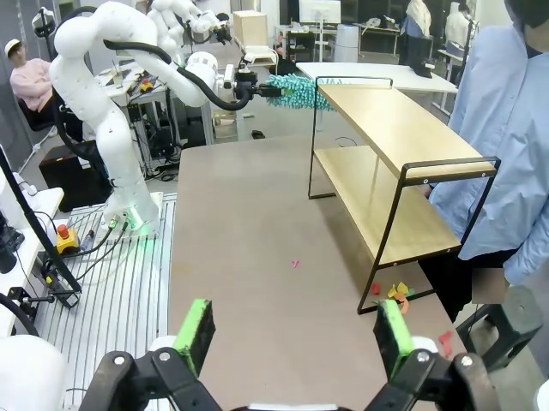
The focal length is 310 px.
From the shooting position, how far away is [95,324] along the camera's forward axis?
2.396ft

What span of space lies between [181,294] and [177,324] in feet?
0.253

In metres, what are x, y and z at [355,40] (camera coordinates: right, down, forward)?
(1.297, -2.734, 4.274)

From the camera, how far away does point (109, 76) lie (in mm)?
2430

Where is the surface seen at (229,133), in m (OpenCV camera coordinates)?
(-0.435, -0.777, 2.939)

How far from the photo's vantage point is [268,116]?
3.492m

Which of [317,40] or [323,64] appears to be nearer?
[323,64]

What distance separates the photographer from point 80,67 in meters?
0.597

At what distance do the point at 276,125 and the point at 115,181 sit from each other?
2.604 metres

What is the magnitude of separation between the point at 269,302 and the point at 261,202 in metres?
0.338

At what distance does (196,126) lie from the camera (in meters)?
2.651

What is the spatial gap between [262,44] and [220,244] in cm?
210.6

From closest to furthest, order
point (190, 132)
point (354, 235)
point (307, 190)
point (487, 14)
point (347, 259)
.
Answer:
point (347, 259) → point (354, 235) → point (307, 190) → point (190, 132) → point (487, 14)

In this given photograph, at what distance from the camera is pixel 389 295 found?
0.635 m

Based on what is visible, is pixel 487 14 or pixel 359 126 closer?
pixel 359 126

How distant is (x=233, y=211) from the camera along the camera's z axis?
0.872 m

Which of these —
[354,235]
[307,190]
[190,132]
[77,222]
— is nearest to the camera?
[354,235]

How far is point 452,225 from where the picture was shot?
718 mm

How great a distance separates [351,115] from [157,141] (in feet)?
7.500

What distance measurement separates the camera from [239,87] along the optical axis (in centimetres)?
89.6

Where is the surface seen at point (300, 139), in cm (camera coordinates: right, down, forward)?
(10.5, -28.4, 118.4)

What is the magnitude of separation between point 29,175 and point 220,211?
3329 mm

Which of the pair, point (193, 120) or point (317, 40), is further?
point (317, 40)
